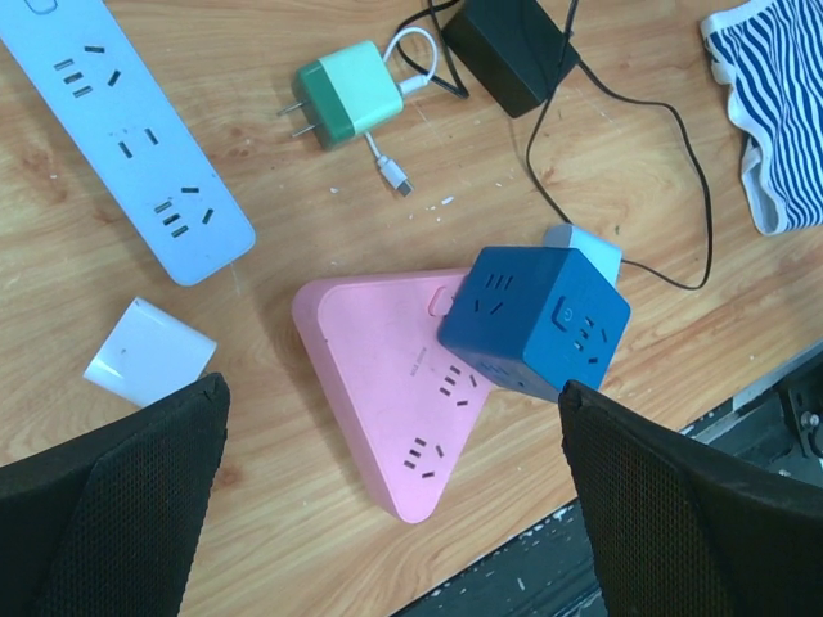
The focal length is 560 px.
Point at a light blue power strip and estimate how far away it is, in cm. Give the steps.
Position in the image: (71, 48)
Opposite edges: (79, 147), (160, 90)
Size in pixels = √((160 - 79)² + (147 - 90)²) = 99 px
True size ≈ 4.3 cm
Depth = focal length × true size / size in pixels = 560 × 4.3 / 99 = 24.3 cm
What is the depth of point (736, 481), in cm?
7.9
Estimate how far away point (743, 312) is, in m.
0.43
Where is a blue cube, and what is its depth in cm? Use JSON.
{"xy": [536, 320], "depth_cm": 23.9}
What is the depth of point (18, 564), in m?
0.07
